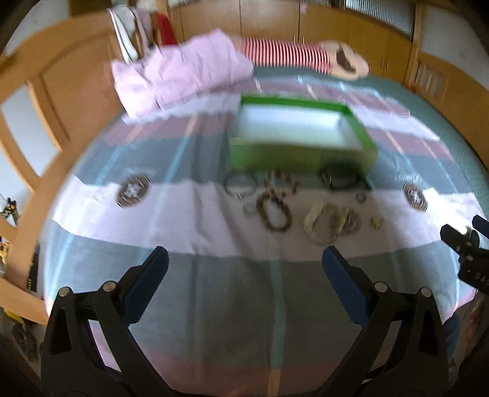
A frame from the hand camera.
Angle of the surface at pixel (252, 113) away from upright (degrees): 6
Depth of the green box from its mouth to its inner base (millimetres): 68
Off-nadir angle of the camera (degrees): 37
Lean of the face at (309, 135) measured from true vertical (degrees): 90
